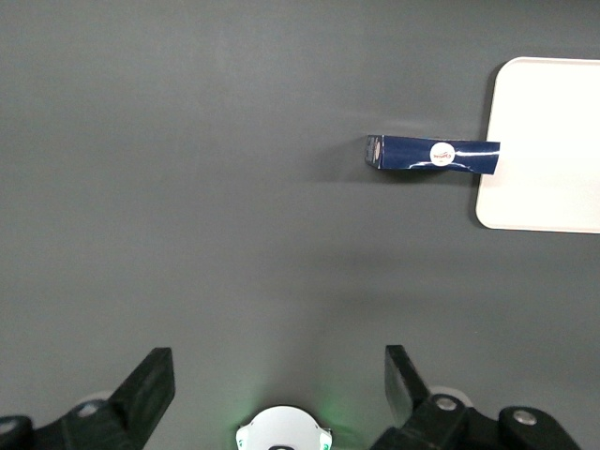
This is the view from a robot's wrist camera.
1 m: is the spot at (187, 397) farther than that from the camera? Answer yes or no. no
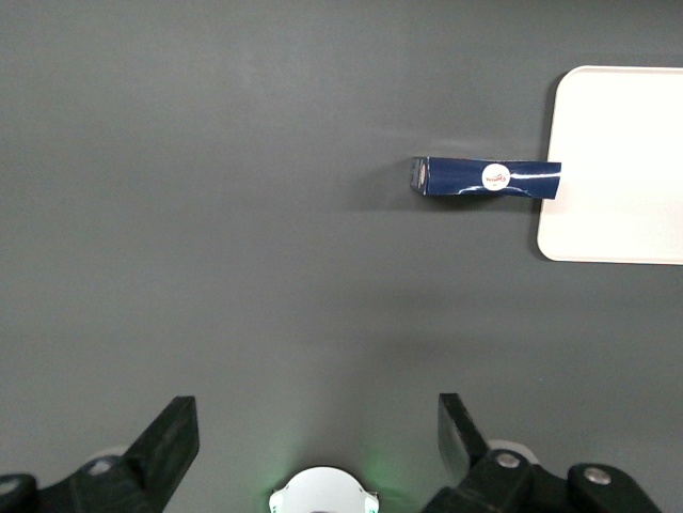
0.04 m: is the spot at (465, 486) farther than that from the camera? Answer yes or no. yes
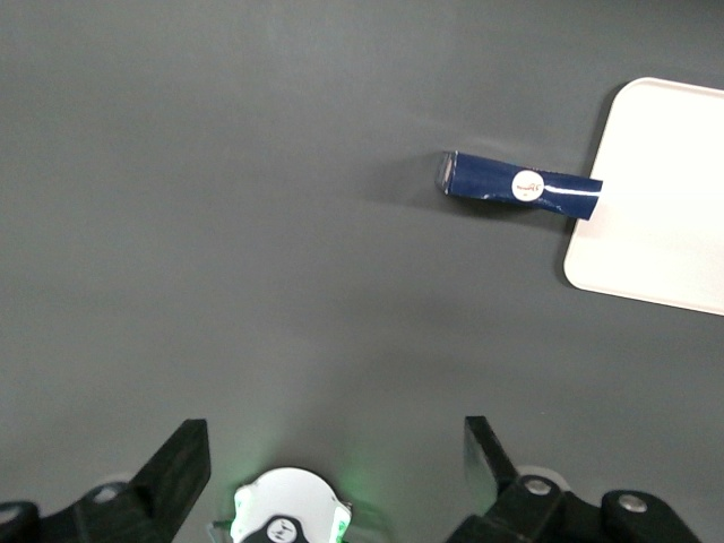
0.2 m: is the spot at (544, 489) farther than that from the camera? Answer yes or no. no
